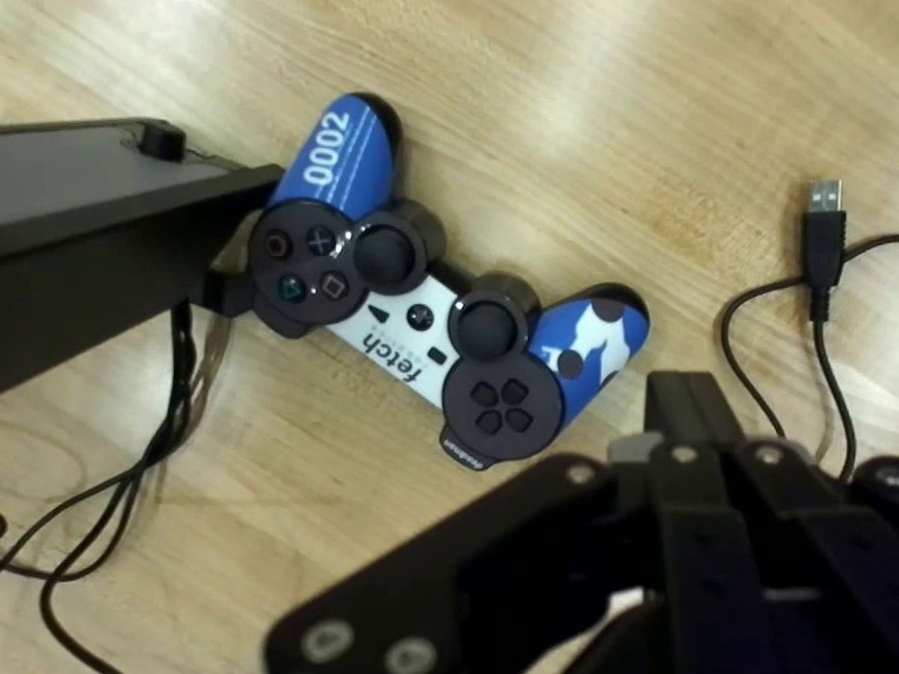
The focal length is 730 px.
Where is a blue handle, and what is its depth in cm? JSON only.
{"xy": [339, 155], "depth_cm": 26.8}
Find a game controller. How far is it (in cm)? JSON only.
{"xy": [404, 335], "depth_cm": 27.5}
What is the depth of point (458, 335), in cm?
26.4
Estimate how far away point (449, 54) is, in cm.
29.3
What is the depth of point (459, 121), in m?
0.299
